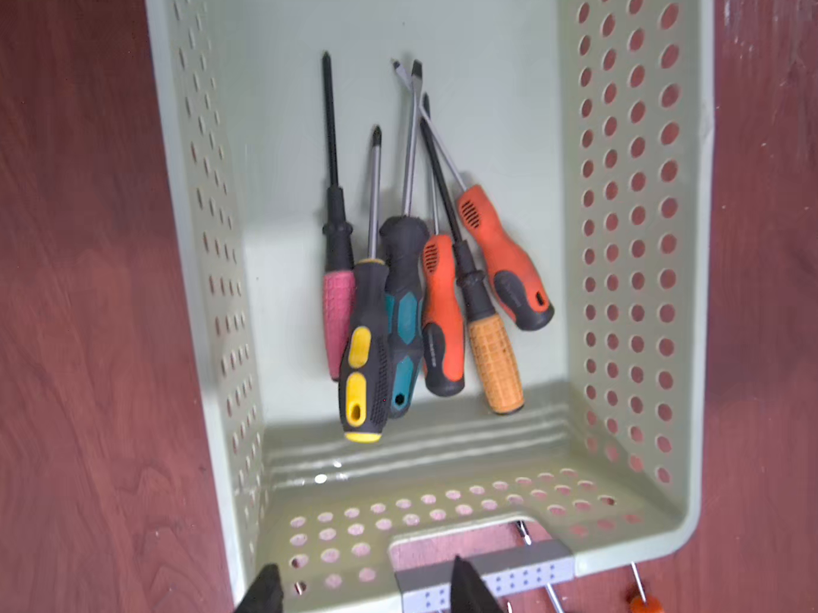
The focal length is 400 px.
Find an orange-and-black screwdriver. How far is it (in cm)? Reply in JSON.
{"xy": [444, 337], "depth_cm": 21.9}
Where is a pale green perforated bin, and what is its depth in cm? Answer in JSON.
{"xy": [566, 75], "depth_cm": 23.4}
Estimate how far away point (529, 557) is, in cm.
18.0
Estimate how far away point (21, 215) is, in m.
0.20
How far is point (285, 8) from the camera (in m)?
0.21
